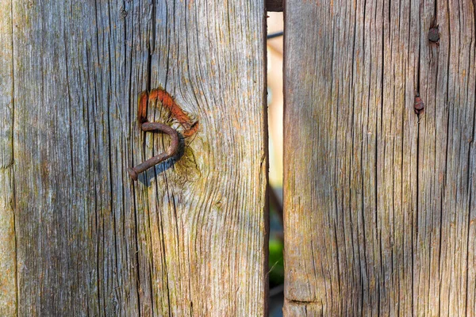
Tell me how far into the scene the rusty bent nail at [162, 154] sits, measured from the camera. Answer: 29.8 centimeters
